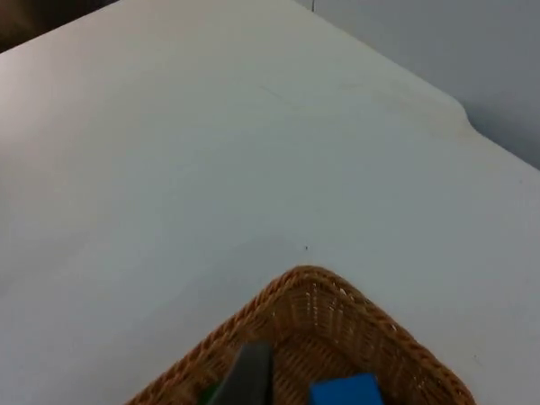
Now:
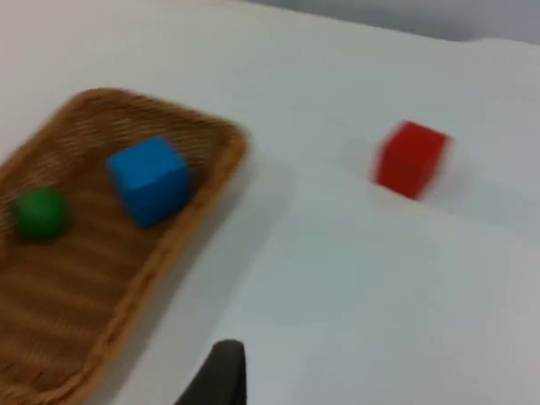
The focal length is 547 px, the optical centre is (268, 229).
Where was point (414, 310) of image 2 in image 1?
out of view
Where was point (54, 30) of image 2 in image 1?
[297, 122]
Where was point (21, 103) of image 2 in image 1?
[242, 214]
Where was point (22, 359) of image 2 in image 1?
out of view
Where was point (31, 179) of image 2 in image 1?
[230, 359]
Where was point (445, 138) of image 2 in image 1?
out of view
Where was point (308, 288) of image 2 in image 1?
out of view
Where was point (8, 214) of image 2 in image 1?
[196, 395]
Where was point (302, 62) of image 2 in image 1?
out of view
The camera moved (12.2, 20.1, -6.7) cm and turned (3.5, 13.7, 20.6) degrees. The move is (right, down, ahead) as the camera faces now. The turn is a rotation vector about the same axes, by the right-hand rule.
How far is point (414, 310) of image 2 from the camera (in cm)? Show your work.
Match in image 1: out of view, so can't triangulate
Depth by eye ~ 44.3 cm
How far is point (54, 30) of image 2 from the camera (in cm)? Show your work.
Match in image 1: (297, 122)
Lens distortion: small
With the camera's turn undone = (297, 122) rotated by (-3.5, -13.7, -20.6) degrees = (134, 174)
Parallax in y = 174 - 30 = 144 px
Pixels from centre = 174 - 229 = -55 px
Depth = (focal length * move down - pixels from centre * move ahead) / parallax = (547 * 20.1 - (-55) * (-6.7)) / 144 = (10994.7 - 368.5) / 144 = 10626.2 / 144 = 73.8 cm
